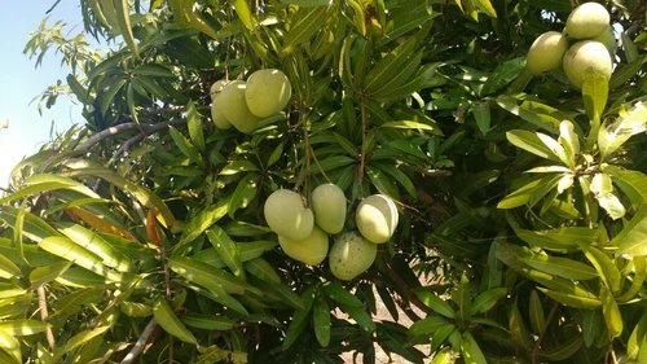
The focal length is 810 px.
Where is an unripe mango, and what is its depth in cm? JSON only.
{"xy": [289, 215], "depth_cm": 149.1}
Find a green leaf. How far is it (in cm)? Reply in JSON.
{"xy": [79, 257], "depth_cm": 143.5}
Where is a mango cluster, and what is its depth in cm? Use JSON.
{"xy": [331, 222], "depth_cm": 153.8}
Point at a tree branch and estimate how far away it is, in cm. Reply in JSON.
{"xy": [127, 127], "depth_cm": 186.9}
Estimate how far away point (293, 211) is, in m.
1.49
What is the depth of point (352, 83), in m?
1.58
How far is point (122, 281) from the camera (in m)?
1.48
